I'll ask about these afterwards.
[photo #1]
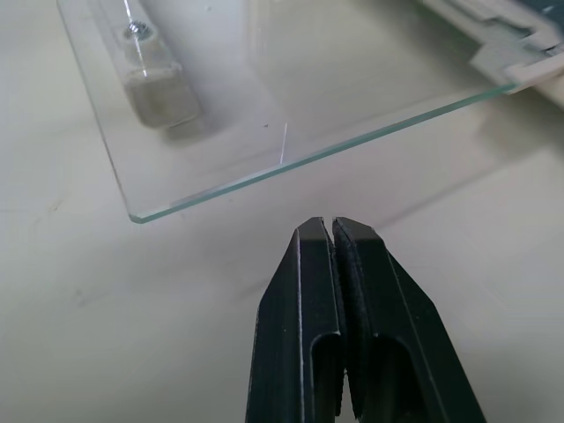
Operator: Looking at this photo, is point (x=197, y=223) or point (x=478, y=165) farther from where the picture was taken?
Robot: Point (x=478, y=165)
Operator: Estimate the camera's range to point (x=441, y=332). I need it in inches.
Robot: ~2.3 inches
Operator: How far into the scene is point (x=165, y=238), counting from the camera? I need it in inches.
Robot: ~4.7 inches
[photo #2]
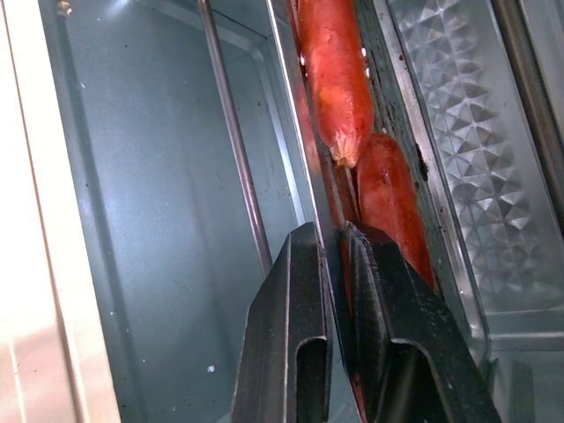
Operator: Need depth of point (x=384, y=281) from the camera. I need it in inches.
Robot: ~2.7 inches
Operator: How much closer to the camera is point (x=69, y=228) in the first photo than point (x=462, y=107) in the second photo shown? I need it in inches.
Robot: 2.7 inches
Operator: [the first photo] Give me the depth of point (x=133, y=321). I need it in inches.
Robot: ~4.1 inches
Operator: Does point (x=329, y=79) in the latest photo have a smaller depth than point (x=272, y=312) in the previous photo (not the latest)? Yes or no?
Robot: No
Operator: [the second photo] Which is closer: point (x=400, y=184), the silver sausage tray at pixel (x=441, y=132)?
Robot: Point (x=400, y=184)
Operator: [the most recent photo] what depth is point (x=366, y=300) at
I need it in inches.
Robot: ~2.9 inches
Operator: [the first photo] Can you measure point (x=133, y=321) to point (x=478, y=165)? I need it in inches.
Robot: ~5.7 inches
